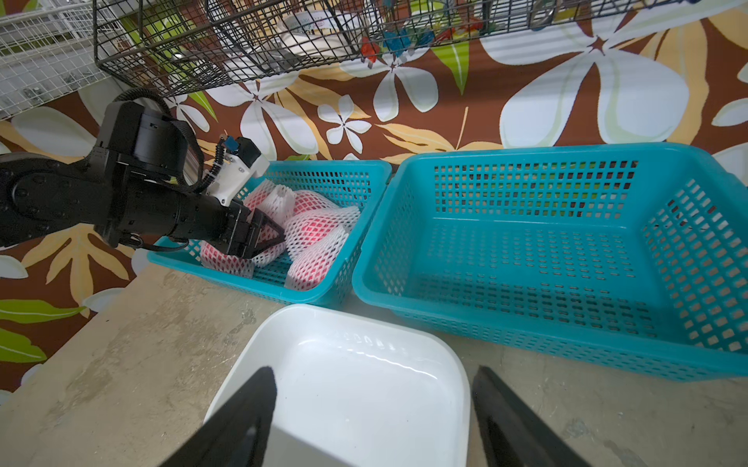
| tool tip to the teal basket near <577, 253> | 380mm |
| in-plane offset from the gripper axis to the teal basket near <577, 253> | right 275mm, then down 94mm |
